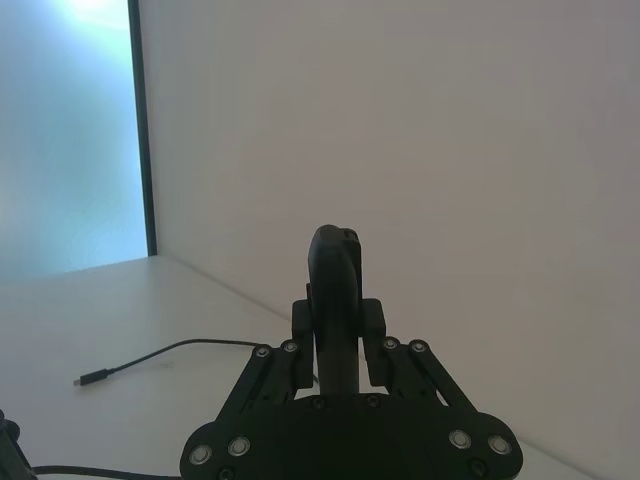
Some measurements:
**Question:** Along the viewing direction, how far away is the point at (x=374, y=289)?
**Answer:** 52.5 cm

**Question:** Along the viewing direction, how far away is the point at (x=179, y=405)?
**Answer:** 43.5 cm

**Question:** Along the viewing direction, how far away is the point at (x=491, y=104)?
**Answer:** 37.9 cm

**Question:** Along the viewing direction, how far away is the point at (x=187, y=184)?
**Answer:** 84.3 cm

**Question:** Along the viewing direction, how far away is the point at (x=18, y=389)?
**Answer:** 45.0 cm

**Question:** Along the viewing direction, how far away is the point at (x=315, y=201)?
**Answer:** 57.3 cm

